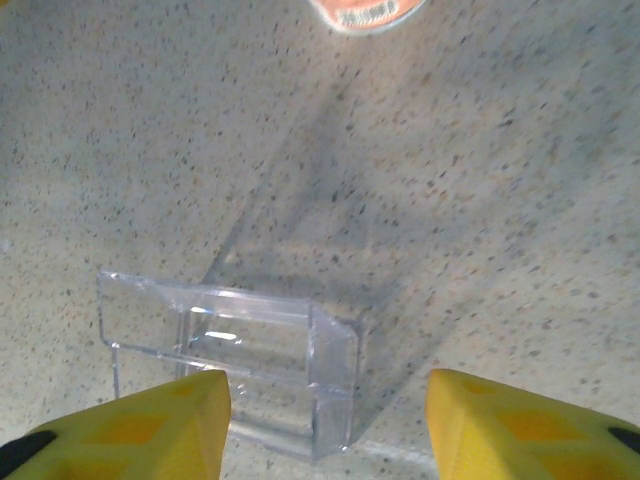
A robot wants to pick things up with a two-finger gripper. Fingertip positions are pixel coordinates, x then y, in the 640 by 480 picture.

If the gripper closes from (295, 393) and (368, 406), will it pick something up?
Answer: Yes

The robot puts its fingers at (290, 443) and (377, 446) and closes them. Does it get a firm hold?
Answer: Yes

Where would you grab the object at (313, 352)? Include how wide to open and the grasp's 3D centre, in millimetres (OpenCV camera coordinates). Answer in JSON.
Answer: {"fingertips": [[306, 384], [363, 396]], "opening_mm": 27, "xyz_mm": [6, 65, 174]}

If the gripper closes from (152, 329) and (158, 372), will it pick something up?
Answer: Yes

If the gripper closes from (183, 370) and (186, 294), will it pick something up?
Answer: No

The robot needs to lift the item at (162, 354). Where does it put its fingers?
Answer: [[163, 377], [168, 329]]

